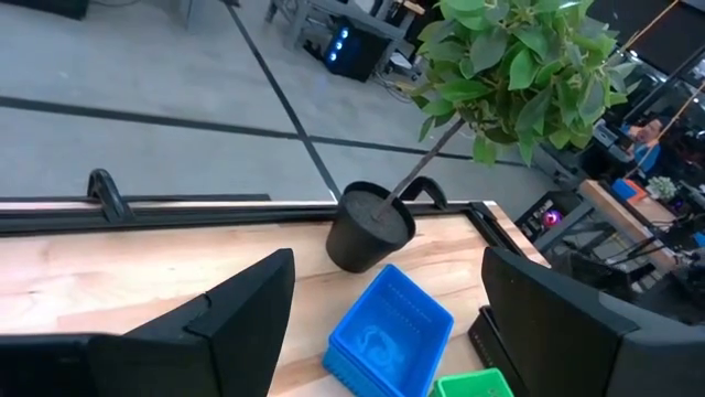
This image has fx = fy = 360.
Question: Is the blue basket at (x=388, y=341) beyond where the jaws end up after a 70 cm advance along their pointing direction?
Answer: No

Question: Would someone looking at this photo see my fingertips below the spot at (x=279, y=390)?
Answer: No

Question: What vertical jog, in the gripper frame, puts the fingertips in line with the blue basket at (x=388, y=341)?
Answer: 28 cm down

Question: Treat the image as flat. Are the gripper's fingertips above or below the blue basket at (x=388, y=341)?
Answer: Above

